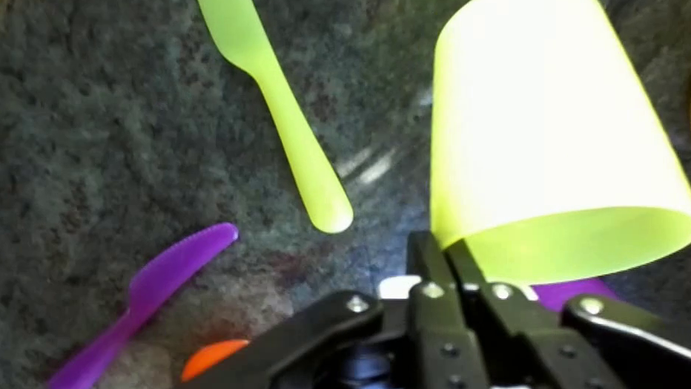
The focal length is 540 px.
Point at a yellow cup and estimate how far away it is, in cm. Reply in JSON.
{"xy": [552, 115], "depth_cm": 14.3}
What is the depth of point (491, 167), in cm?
14.5
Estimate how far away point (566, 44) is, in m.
0.157
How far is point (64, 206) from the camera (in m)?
0.278
